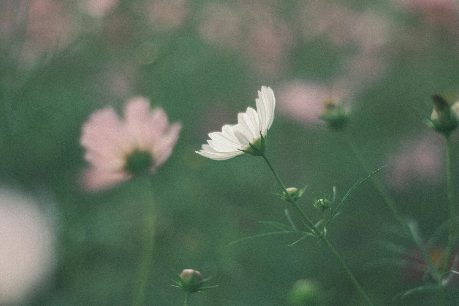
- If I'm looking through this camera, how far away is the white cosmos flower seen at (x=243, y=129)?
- 11.2 inches
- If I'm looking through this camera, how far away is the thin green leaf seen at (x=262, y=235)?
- 10.7 inches
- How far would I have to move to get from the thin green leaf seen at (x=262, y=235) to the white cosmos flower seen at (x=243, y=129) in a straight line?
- 2.6 inches
